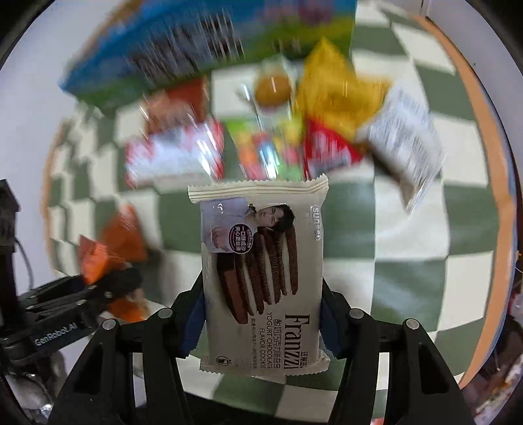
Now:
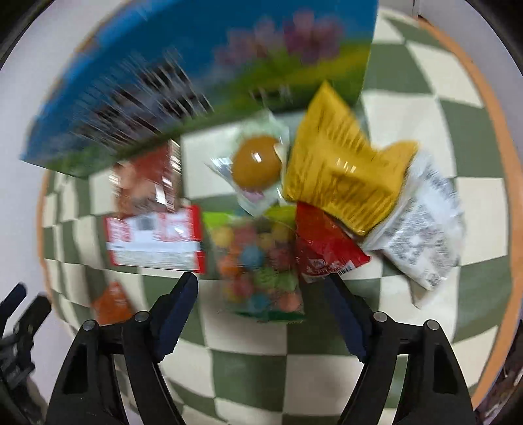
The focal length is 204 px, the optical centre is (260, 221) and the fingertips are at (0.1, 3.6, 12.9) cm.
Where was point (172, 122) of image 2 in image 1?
[209, 60]
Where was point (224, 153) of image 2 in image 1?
[246, 83]
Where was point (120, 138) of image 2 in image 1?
[163, 70]
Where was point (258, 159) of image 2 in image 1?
[274, 86]
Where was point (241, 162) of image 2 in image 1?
[261, 87]
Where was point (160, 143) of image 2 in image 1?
[193, 77]
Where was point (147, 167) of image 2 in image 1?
[180, 94]
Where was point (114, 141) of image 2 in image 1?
[157, 72]
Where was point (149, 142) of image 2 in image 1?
[185, 77]
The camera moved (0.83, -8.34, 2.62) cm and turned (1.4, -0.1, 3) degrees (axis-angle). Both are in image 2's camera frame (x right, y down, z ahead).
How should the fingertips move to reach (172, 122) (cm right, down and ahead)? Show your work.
Same point in image 1: (209, 60)
Lens distortion: too large to triangulate
Depth ≈ 13.5 cm
Right of the camera ≈ -6.9 cm
Down from the camera ≈ -7.7 cm
From the fingertips = (right, down, depth) - fingertips = (-6.9, -7.7, 13.5) - (0.1, 3.6, 12.9) = (-7.0, -11.3, 0.6) cm
Between the fingers? no
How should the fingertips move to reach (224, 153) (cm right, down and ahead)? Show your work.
Same point in image 1: (246, 83)
Lens distortion: too large to triangulate
Depth ≈ 15.5 cm
Right of the camera ≈ -2.9 cm
Down from the camera ≈ -5.4 cm
From the fingertips = (right, down, depth) - fingertips = (-2.9, -5.4, 15.5) - (0.1, 3.6, 12.9) = (-3.0, -9.0, 2.6) cm
Between the fingers? no
